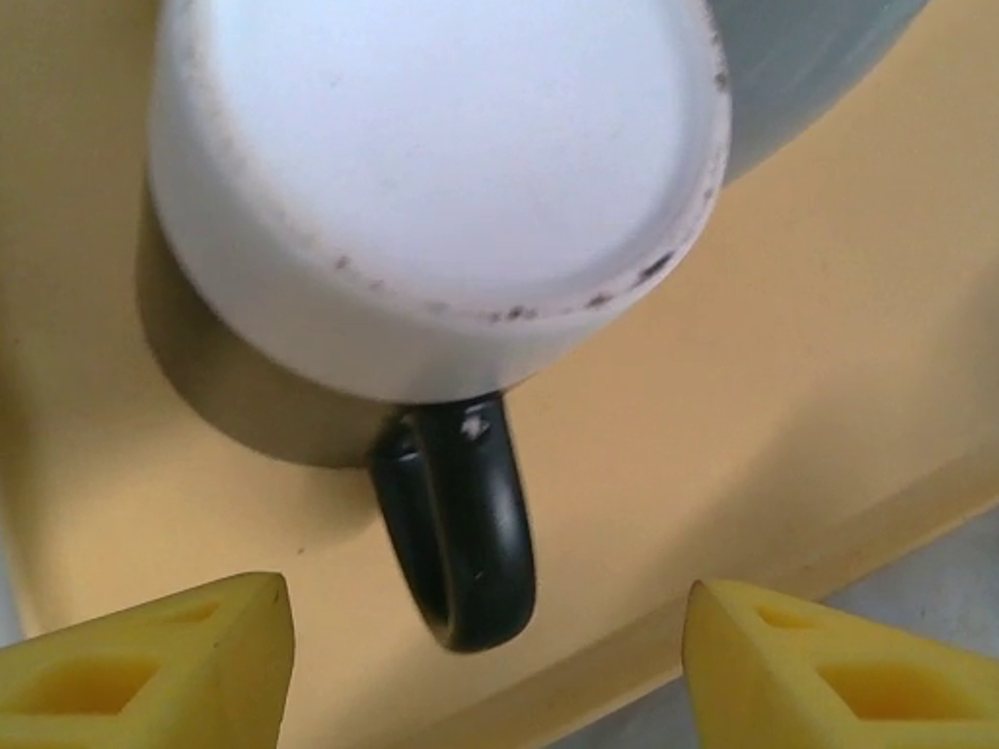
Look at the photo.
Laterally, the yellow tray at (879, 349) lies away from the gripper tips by 12cm right.
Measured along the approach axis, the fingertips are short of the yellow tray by 14cm.
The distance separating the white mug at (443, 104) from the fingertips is 6cm.
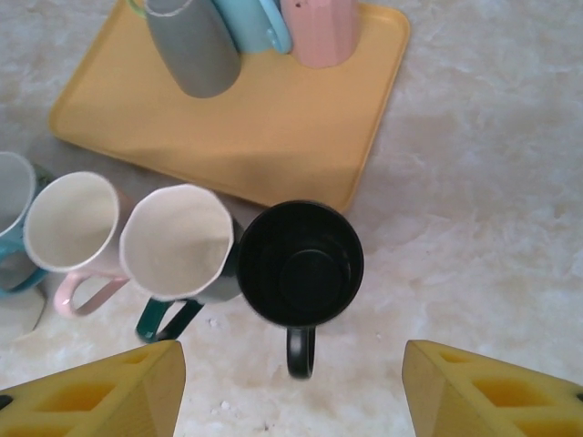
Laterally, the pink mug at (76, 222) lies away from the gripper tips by 19cm left.
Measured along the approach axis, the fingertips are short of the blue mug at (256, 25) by 38cm.
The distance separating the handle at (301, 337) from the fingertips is 15cm.
